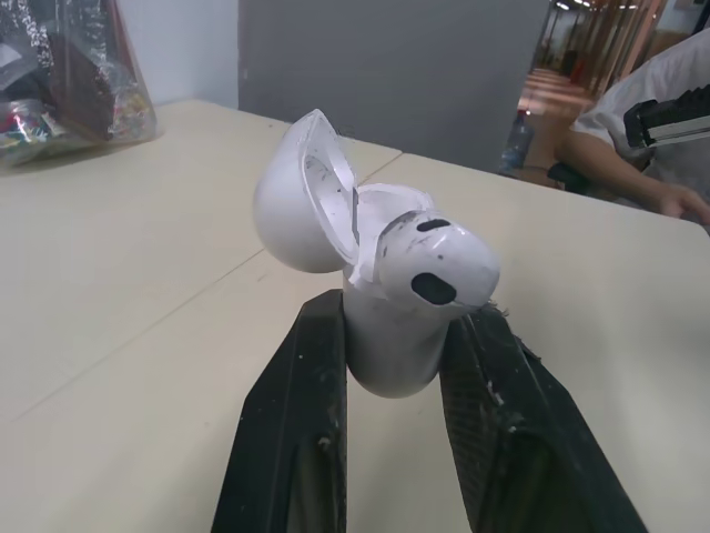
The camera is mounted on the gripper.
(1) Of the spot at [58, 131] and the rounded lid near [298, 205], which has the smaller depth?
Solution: The rounded lid near [298, 205]
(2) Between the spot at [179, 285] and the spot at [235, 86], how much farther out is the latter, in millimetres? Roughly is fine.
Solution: Roughly 524 millimeters
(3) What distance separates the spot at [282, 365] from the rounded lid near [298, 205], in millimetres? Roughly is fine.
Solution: Roughly 24 millimeters
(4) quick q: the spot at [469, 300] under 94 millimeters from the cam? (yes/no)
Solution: Yes
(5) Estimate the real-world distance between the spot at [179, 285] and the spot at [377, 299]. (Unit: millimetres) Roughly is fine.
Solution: Roughly 252 millimeters
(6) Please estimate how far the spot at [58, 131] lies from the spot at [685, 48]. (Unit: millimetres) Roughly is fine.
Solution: Roughly 979 millimeters
